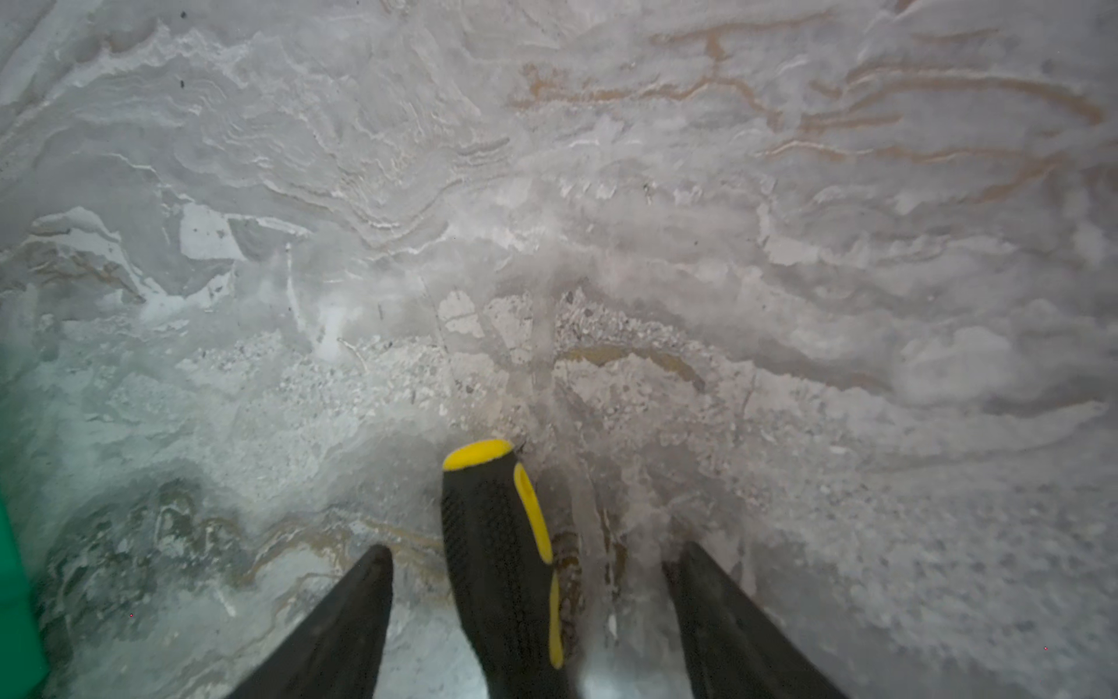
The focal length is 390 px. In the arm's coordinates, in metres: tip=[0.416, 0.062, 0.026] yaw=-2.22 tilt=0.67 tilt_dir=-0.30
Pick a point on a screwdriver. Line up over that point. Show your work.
Screwdriver: at (495, 545)
Spot straight below the gripper: (530, 565)
Gap right in the image: about -0.005 m
Gap up in the image: about 0.006 m
Image right, in the arm's axes = (cos(yaw), sin(yaw)) = (cos(-2.22), sin(-2.22)) = (-0.605, -0.797)
Image up, in the arm's axes = (-sin(yaw), cos(yaw)) = (0.797, -0.605)
Move = gap right * image right + gap up * image up = -0.005 * (-0.605, -0.797) + 0.006 * (0.797, -0.605) = (0.008, 0.000) m
New position = tip + move = (0.416, 0.062) + (0.008, 0.000) = (0.424, 0.062) m
Length of the move = sqrt(0.008^2 + 0.000^2) = 0.008 m
Lined up before the move (within 0.02 m)? 0.008 < 0.02, so yes
